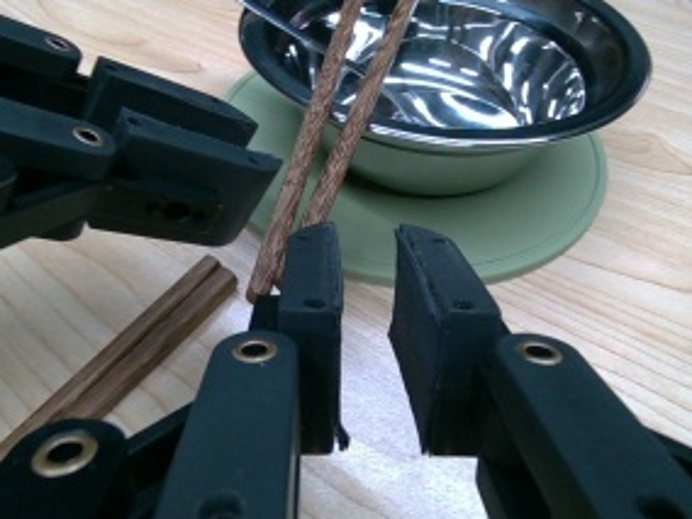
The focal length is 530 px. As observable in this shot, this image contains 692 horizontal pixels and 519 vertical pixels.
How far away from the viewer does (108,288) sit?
167mm

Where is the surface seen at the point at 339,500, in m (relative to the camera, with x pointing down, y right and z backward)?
(0.059, -0.002, -0.129)

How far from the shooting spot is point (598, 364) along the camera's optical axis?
0.158 meters

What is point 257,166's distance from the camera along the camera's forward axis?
11.6 centimetres

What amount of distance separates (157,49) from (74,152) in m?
0.209

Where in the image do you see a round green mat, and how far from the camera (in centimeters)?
(537, 203), 19.5 centimeters

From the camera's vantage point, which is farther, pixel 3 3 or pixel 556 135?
pixel 3 3

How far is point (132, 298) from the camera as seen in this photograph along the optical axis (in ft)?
0.541

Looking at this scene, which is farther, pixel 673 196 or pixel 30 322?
pixel 673 196

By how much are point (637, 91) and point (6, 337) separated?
0.661ft

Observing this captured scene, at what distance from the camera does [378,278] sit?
17.2 cm

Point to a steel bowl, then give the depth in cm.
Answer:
[488,59], 21.8 cm

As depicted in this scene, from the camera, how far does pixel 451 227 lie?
0.186 metres

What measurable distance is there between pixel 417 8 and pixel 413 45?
16 mm

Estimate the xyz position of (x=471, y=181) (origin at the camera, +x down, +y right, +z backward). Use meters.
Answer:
(-0.026, 0.042, -0.179)

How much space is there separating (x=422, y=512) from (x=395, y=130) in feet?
0.314

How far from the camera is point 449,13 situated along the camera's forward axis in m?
0.224

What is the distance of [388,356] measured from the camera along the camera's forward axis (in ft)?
0.511

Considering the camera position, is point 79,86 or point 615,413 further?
point 79,86
